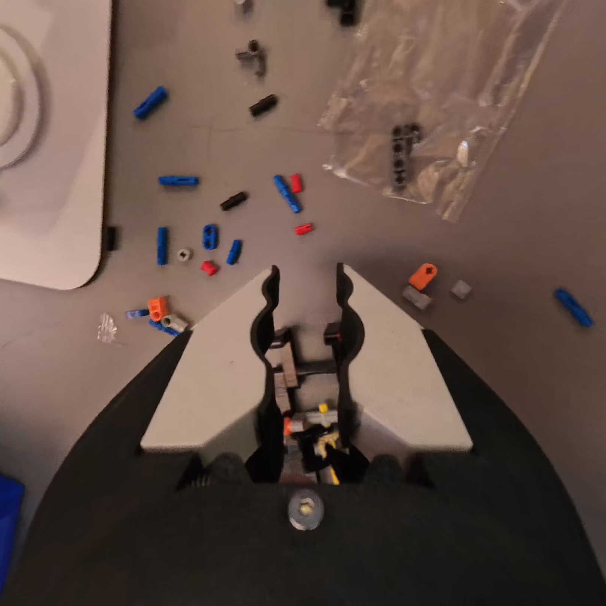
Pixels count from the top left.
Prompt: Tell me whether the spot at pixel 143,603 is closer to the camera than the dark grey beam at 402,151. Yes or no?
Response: yes

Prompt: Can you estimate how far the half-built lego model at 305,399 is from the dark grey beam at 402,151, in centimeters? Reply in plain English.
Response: The vector from the dark grey beam at 402,151 to the half-built lego model at 305,399 has a length of 15.8 cm.

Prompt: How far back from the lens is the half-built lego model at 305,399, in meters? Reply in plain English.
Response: Along the camera's viewing axis, the half-built lego model at 305,399 is 0.197 m out.

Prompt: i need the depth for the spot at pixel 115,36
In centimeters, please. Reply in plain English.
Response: From where the picture was taken, the spot at pixel 115,36 is about 18.1 cm away.

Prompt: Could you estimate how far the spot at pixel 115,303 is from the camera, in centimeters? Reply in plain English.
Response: From where the picture was taken, the spot at pixel 115,303 is about 21.0 cm away.

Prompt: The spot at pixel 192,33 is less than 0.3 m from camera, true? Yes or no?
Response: yes

